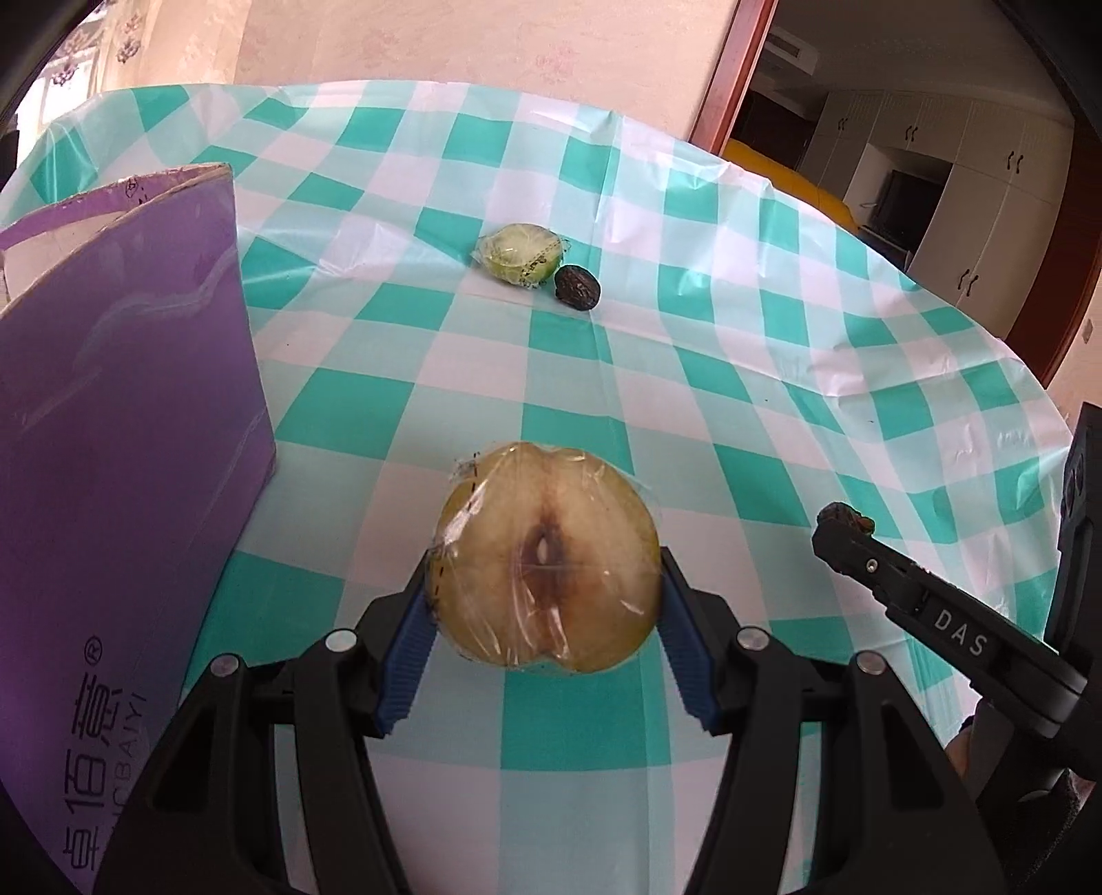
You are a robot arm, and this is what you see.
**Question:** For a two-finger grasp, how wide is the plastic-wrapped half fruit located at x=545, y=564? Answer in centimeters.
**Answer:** 5.7cm

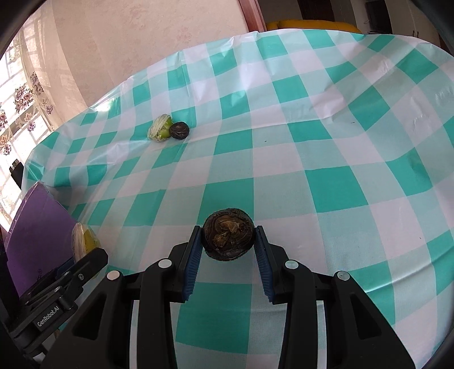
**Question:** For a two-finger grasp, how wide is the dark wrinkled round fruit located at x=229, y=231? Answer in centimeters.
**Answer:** 3.5cm

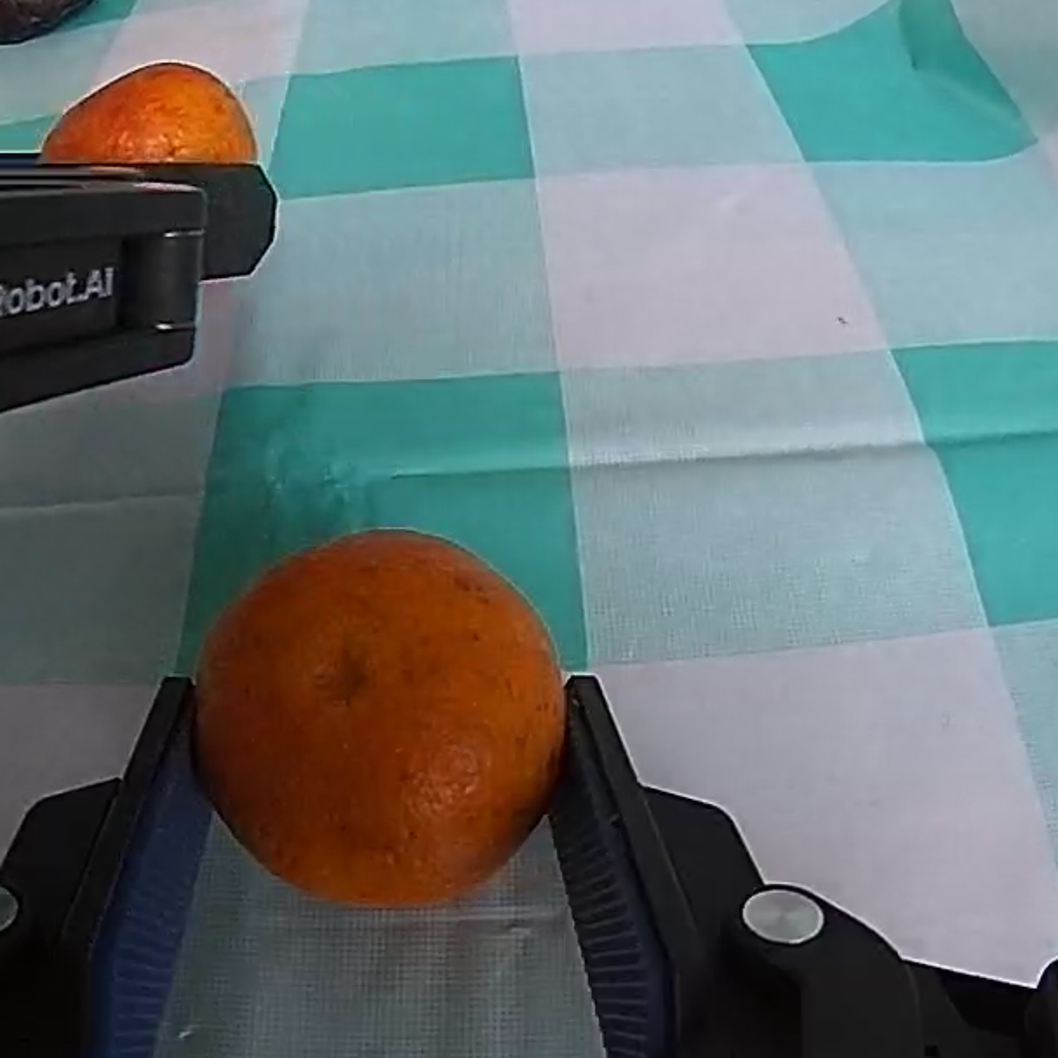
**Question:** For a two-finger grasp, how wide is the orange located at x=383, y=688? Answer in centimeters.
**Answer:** 3.7cm

